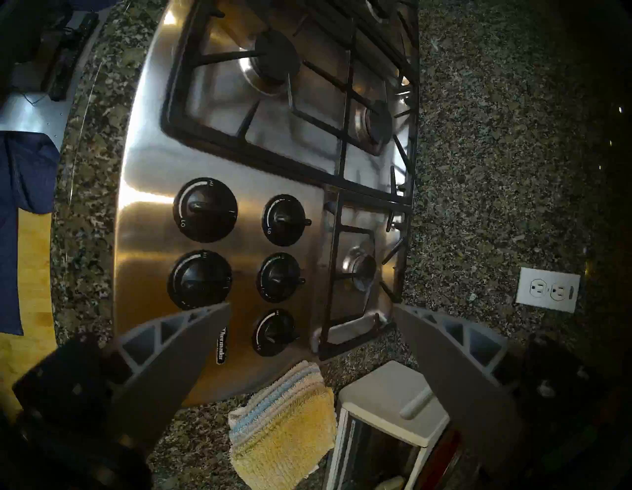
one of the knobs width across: 6.6 centimetres.
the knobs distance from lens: 23.8 centimetres.
